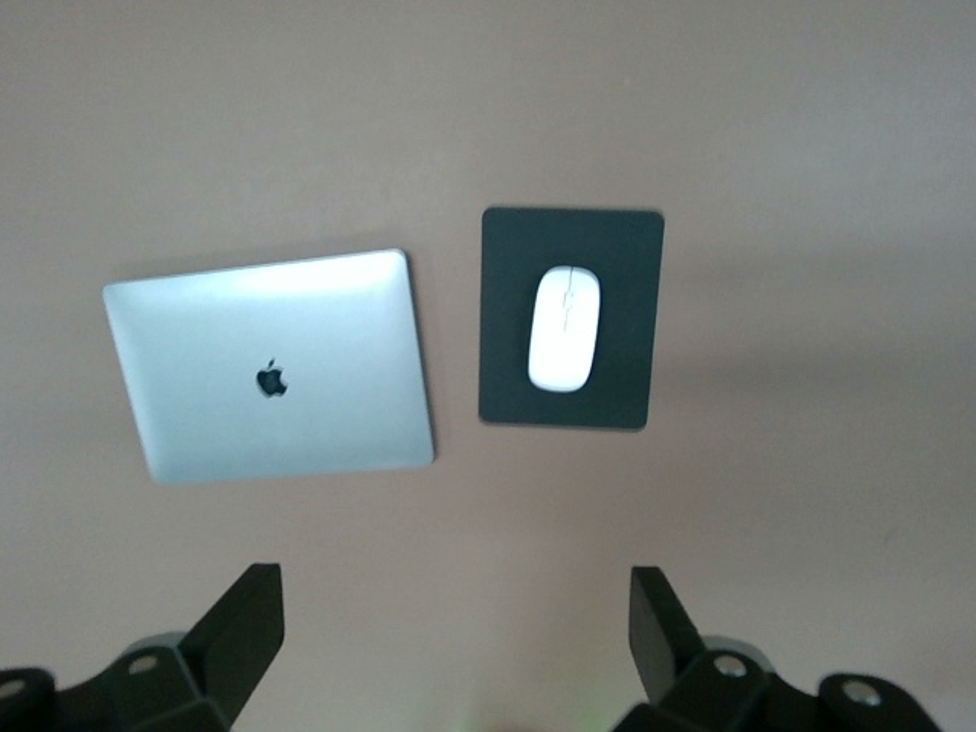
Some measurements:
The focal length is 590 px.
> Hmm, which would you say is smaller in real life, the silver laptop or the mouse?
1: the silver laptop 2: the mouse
2
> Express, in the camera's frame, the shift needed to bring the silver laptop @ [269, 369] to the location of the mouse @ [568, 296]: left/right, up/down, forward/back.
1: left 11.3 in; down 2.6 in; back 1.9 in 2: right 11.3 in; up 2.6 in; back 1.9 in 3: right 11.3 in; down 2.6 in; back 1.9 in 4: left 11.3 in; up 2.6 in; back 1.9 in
2
